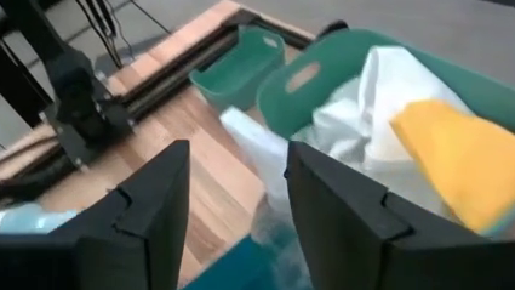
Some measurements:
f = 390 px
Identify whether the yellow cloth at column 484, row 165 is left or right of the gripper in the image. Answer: Right
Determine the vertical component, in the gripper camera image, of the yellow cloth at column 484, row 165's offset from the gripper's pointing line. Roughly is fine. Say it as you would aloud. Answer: Down: fourteen centimetres
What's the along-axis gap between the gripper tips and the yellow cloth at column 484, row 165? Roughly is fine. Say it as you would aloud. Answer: Twenty-two centimetres
